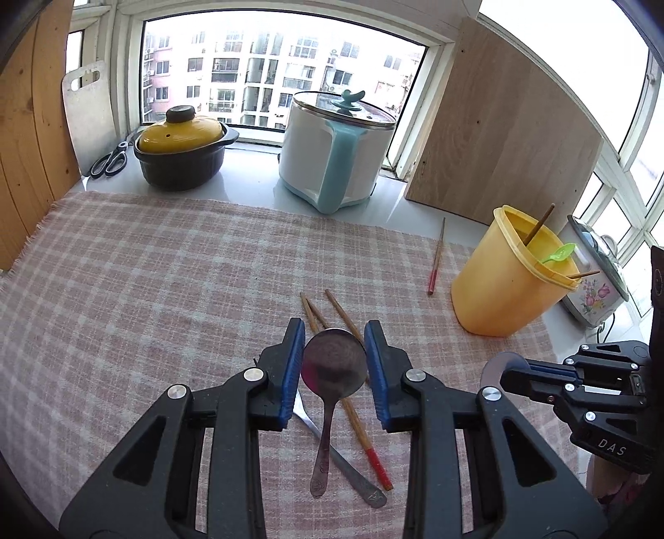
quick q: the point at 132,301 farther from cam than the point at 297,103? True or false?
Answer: False.
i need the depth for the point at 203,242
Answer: Estimated at 11.3 inches.
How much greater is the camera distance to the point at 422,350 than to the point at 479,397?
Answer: By about 7.9 inches.
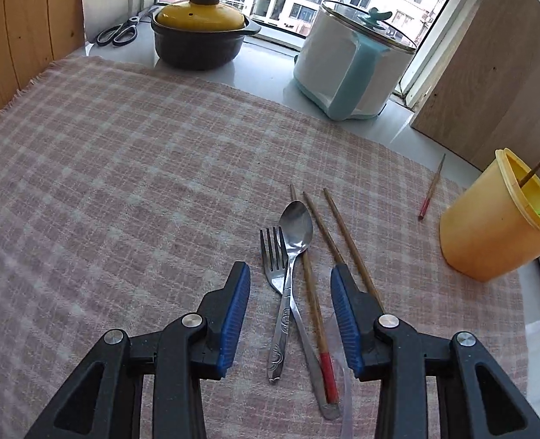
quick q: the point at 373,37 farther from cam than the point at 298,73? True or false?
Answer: False.
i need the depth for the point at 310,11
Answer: Estimated at 17.2 inches.
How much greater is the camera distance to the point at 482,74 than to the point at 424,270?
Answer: By about 1.8 inches.
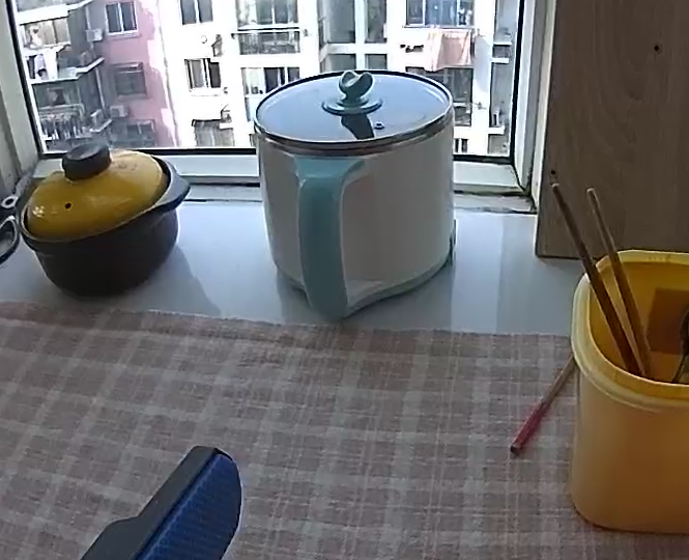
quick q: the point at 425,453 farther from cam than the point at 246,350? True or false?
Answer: False.
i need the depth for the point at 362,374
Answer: Estimated at 18.8 inches.
